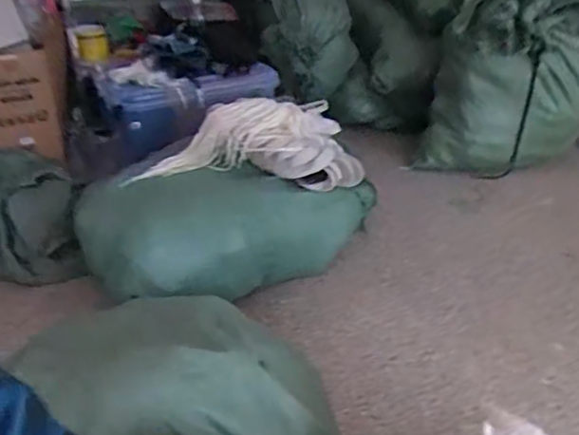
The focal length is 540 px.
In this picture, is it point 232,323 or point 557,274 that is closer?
point 232,323

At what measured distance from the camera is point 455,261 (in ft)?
5.238

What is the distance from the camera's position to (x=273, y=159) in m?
1.429

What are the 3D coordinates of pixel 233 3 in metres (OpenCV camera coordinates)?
(-0.221, -0.837, 2.113)

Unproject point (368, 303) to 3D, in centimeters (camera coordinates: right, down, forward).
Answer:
(21.2, 23.0, 144.6)

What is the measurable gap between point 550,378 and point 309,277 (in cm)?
64.5

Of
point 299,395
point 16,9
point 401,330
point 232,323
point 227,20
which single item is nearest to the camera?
point 299,395

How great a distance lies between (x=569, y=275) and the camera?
153.3 centimetres

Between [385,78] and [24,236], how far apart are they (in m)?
1.480

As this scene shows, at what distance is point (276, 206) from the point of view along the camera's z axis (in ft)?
4.639

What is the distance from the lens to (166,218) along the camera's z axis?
5.172 ft

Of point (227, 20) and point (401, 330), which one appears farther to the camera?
point (227, 20)

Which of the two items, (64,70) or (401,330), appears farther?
(64,70)

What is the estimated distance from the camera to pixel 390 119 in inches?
96.47

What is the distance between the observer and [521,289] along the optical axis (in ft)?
4.970

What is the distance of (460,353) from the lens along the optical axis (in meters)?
1.295

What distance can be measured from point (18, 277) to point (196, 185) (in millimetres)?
606

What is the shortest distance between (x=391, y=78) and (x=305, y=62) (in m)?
0.361

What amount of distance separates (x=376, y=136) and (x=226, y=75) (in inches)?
24.28

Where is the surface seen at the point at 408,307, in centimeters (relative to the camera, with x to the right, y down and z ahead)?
(31.6, 23.8, 143.2)

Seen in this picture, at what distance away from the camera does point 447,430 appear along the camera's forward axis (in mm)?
1117

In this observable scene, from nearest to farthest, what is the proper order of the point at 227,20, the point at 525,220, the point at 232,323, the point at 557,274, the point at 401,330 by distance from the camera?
the point at 232,323 < the point at 401,330 < the point at 557,274 < the point at 525,220 < the point at 227,20

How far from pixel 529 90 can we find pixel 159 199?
128.1cm
